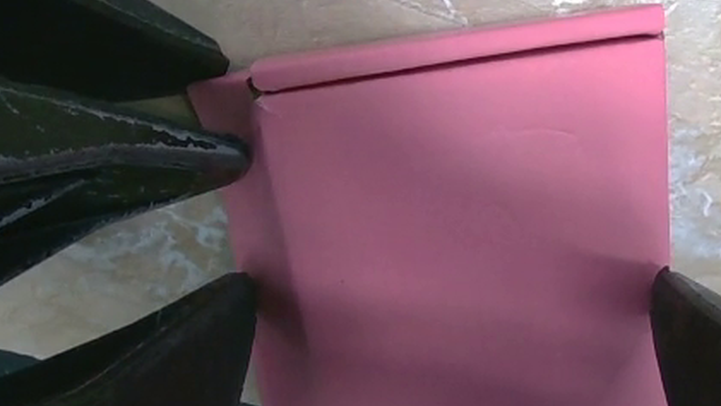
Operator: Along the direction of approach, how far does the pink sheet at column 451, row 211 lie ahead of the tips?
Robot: 9 millimeters in the pointing direction.
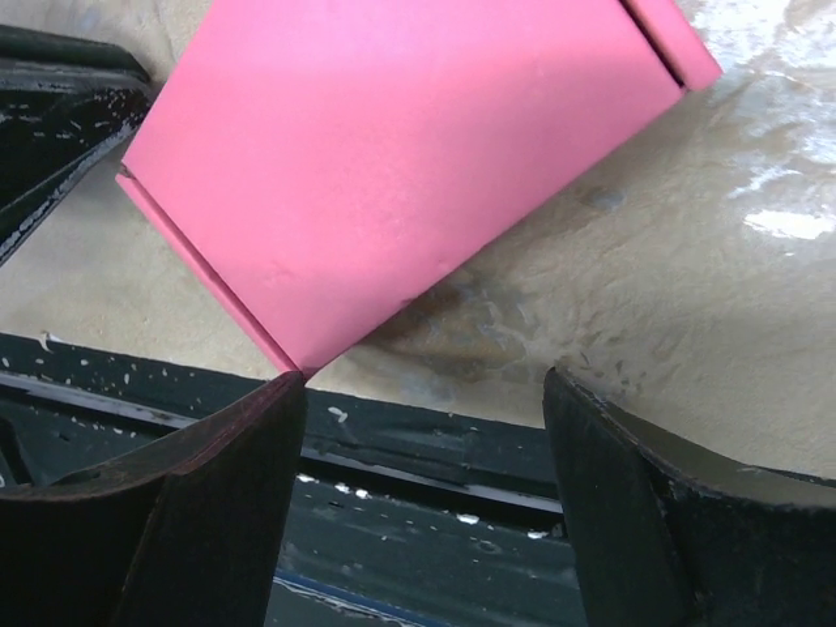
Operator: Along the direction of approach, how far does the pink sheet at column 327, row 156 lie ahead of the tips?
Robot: 24 millimeters in the pointing direction.
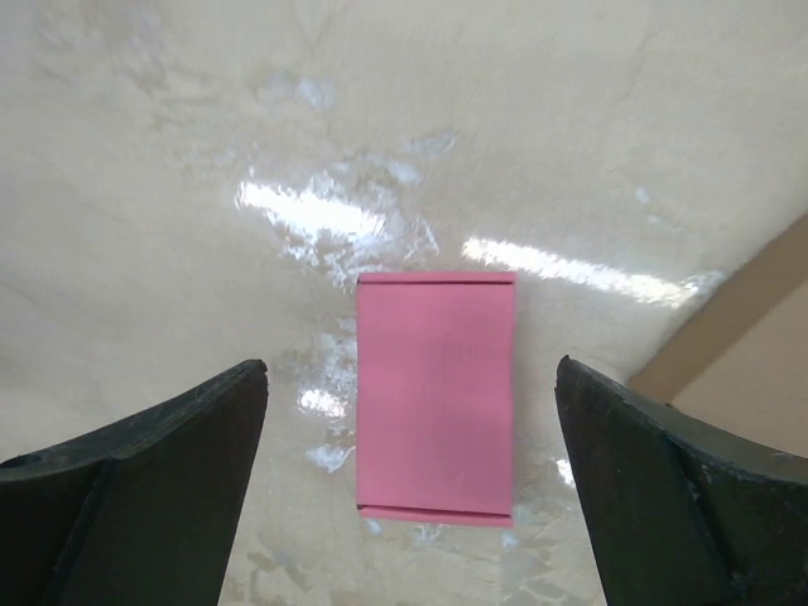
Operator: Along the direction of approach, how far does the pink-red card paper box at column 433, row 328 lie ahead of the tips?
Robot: 73 millimeters in the pointing direction.
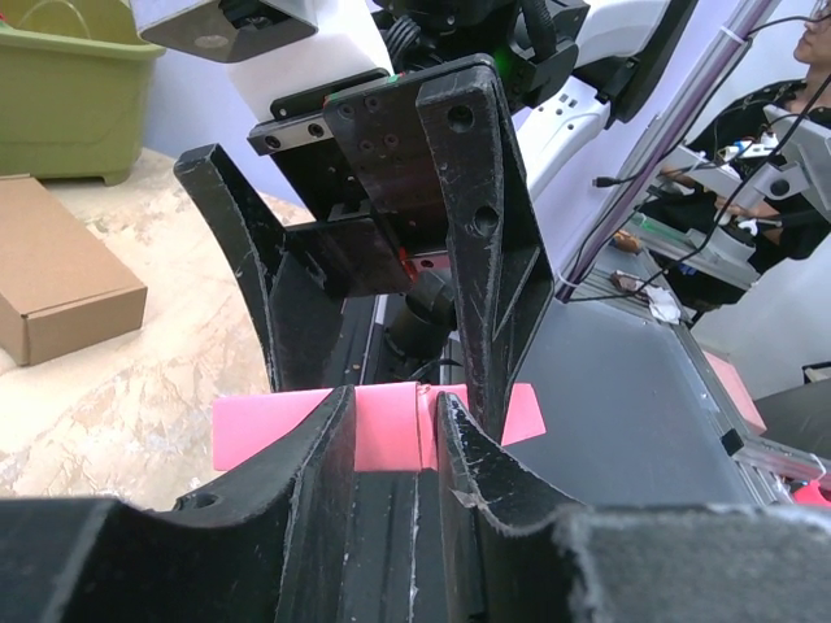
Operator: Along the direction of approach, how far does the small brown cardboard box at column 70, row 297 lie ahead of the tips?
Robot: 188 millimeters in the pointing direction.
